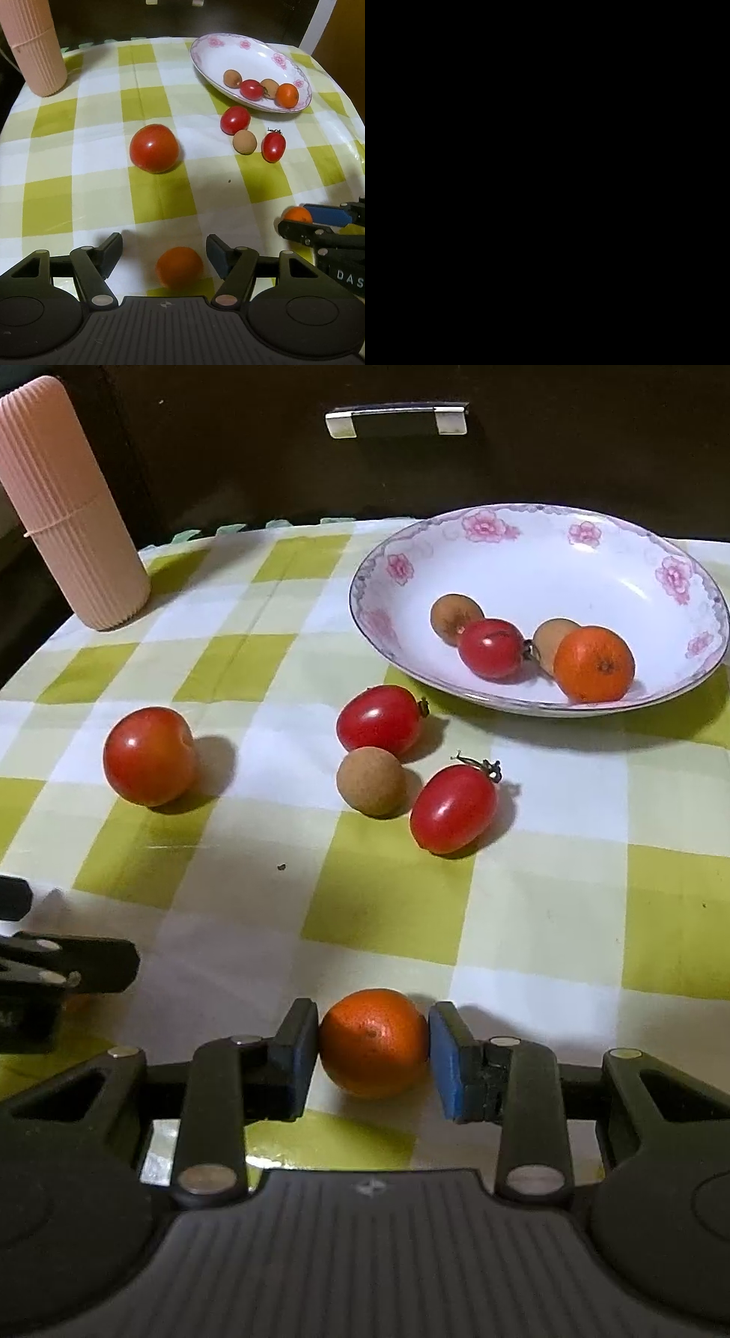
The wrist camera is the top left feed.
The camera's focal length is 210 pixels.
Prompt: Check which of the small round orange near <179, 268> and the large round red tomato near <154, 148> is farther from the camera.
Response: The large round red tomato sits farther back.

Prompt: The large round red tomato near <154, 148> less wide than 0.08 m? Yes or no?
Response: yes

